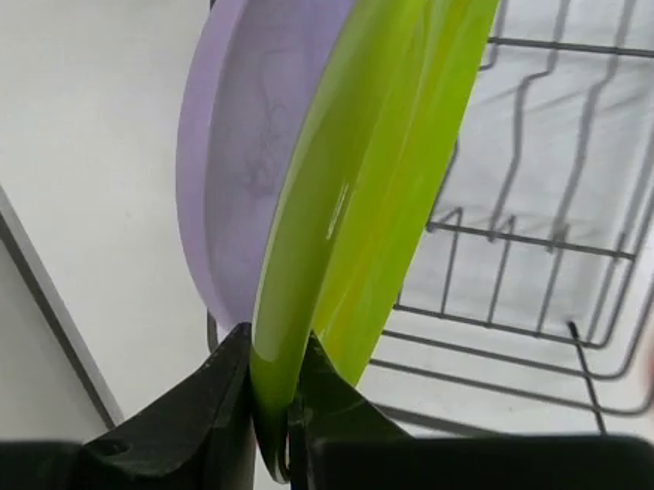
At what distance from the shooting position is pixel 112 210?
1.466 ft

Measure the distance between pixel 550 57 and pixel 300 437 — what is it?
0.320 meters

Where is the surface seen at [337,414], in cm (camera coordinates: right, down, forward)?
(0.1, 2.5, 8.6)

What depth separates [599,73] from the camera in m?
0.335

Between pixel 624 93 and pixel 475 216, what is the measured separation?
0.349 ft

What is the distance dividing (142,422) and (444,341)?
0.350 metres

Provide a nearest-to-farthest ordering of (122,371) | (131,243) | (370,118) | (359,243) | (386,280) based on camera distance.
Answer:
(370,118)
(359,243)
(386,280)
(131,243)
(122,371)

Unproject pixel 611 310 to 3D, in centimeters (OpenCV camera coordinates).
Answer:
(18.1, 4.2, 37.8)

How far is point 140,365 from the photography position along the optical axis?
1.613ft

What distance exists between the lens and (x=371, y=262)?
0.569 feet

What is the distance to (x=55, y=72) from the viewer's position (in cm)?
42.0

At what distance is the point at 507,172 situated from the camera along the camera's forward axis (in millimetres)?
365

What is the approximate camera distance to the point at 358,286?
0.556ft

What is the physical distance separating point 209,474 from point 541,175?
33.9cm

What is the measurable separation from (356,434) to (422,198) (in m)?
0.121

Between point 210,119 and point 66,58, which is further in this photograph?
point 66,58

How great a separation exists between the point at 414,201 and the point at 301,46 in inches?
4.45

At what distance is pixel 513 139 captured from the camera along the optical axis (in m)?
0.358

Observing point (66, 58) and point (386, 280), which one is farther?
point (66, 58)

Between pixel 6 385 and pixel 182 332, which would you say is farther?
pixel 6 385

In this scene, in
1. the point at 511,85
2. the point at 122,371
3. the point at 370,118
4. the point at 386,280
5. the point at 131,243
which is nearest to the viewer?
the point at 370,118

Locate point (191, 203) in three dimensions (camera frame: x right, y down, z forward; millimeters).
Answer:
(-45, -14, 192)

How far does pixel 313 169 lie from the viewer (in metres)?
0.082
